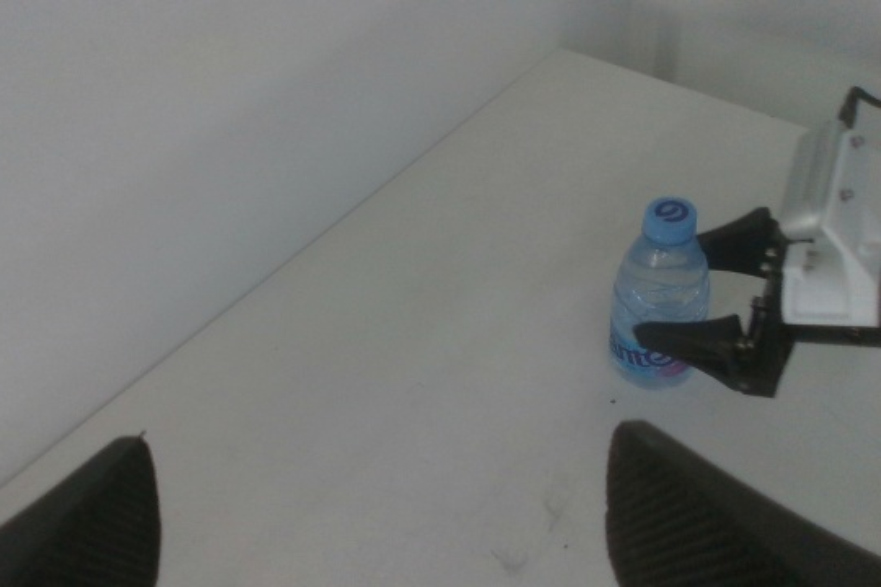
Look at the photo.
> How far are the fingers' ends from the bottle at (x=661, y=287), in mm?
413 mm
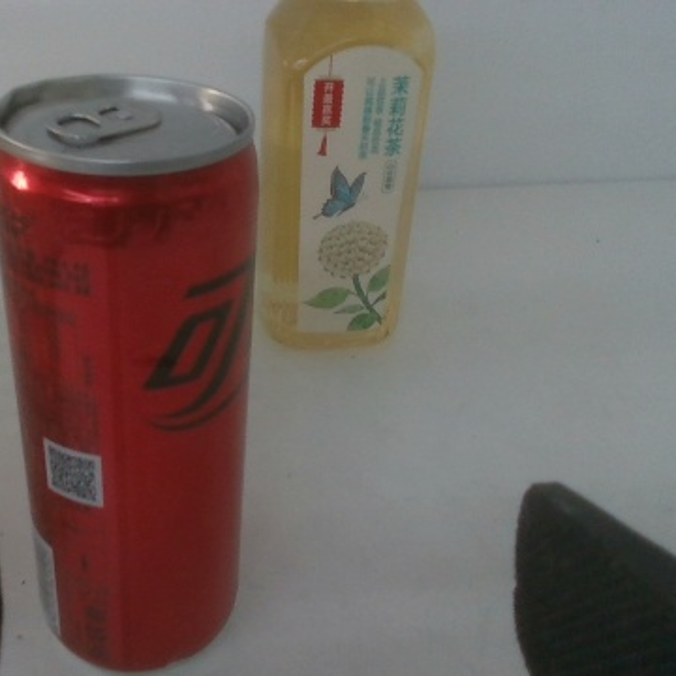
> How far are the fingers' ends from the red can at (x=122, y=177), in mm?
72 mm
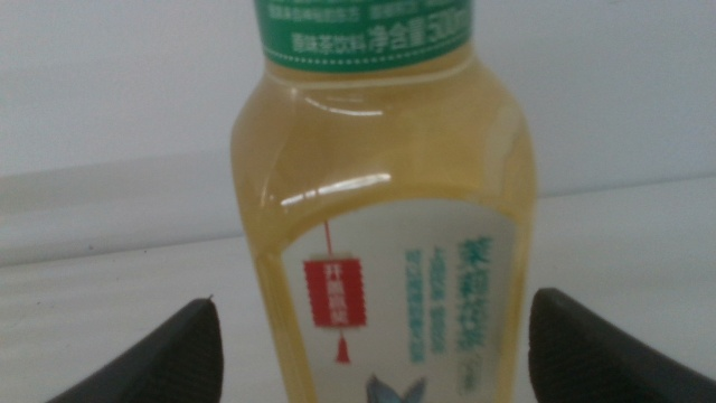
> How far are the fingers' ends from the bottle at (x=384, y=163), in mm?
194 mm
